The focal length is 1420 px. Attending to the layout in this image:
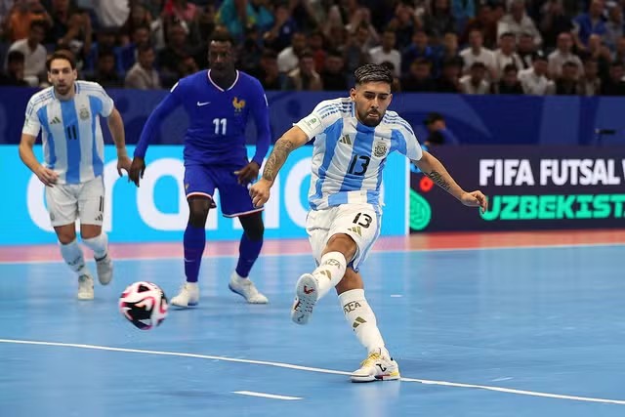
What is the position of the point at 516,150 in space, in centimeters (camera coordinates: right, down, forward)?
(325, -92, 2262)

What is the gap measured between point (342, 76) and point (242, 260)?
9776 millimetres

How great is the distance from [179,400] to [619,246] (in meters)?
13.2

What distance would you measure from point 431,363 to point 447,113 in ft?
44.7

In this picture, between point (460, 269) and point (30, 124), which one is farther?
point (460, 269)

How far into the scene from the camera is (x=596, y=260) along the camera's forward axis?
17.8 meters

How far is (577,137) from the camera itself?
23797mm

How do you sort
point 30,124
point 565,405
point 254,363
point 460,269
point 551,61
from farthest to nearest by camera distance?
point 551,61 → point 460,269 → point 30,124 → point 254,363 → point 565,405

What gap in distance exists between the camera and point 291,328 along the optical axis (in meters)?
11.2

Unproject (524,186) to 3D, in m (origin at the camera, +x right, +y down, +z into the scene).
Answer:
(3.40, -0.36, 22.70)

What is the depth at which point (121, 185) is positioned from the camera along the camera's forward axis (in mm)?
19719

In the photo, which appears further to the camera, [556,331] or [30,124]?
[30,124]

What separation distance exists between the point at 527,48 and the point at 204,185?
13896 millimetres

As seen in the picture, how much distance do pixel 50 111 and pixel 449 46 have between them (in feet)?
39.5

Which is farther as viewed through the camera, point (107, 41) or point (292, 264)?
point (107, 41)

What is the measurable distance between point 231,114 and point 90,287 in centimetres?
214

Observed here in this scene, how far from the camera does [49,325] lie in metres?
11.4

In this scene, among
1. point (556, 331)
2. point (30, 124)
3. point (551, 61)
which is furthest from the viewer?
point (551, 61)

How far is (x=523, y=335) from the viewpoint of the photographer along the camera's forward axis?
10883 mm

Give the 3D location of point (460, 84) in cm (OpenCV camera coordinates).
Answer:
(246, -206, 2355)

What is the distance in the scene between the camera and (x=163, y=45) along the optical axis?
22.4 m

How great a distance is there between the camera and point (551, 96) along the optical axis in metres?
23.5

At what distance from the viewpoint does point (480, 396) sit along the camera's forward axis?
26.3ft
